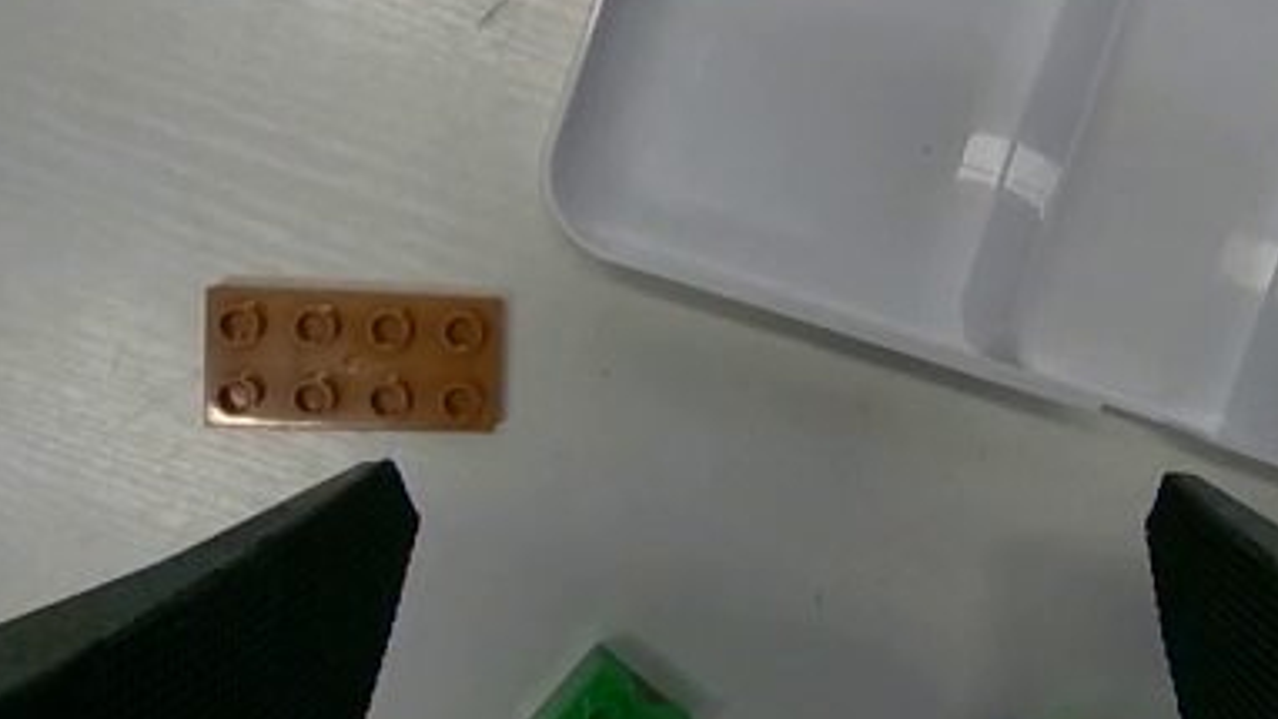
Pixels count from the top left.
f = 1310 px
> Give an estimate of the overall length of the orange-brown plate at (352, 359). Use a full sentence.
The length of the orange-brown plate at (352, 359) is about 0.065 metres.
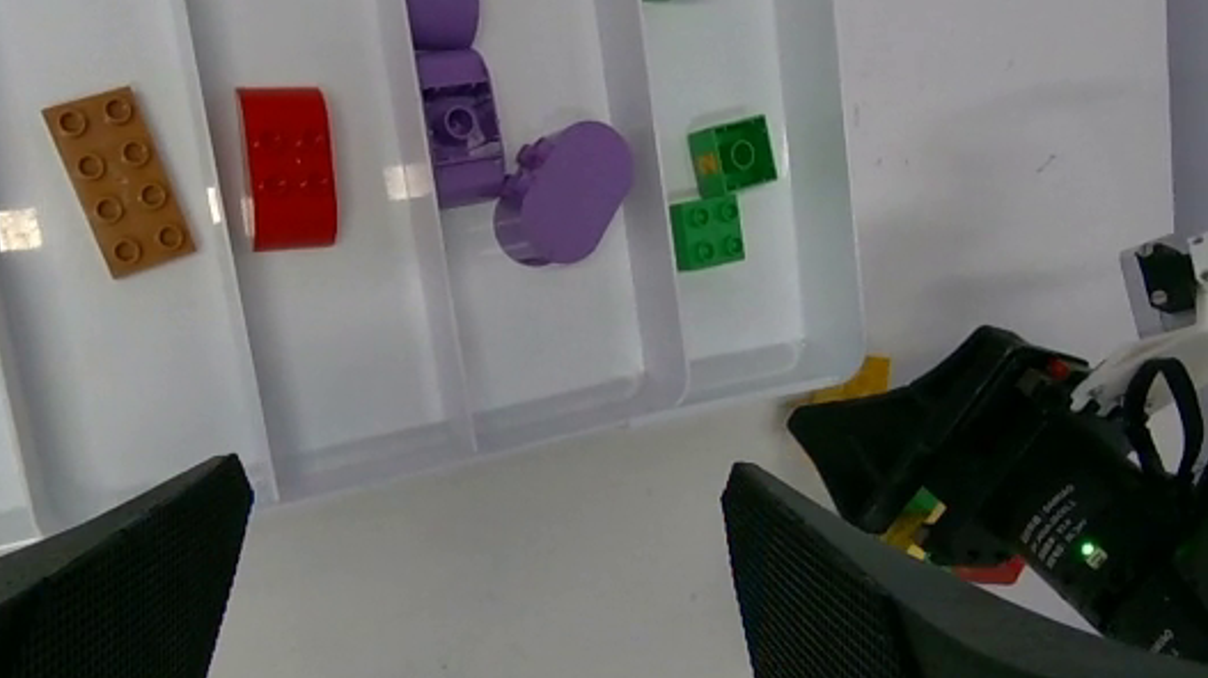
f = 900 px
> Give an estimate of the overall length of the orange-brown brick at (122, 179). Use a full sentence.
The length of the orange-brown brick at (122, 179) is about 0.064 metres.
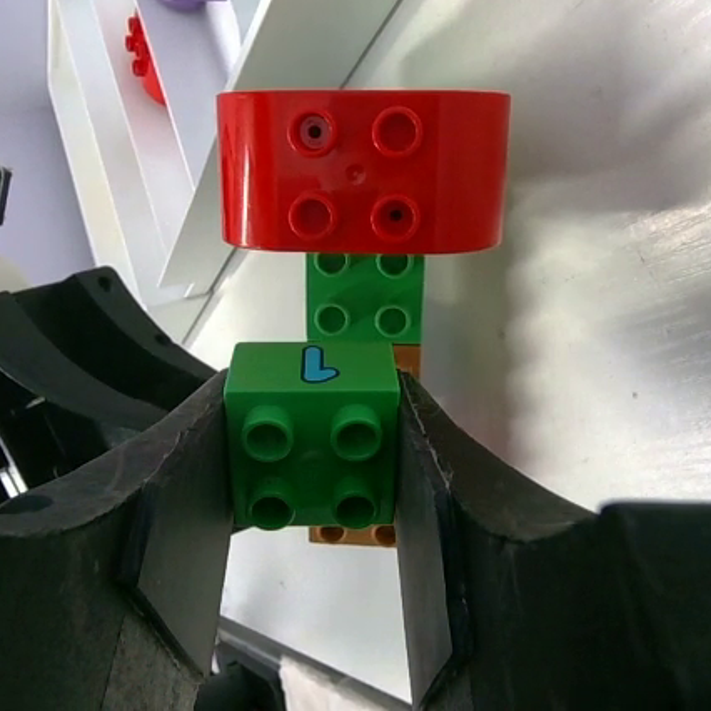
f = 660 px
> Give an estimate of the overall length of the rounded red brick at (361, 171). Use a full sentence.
The length of the rounded red brick at (361, 171) is about 0.060 metres.
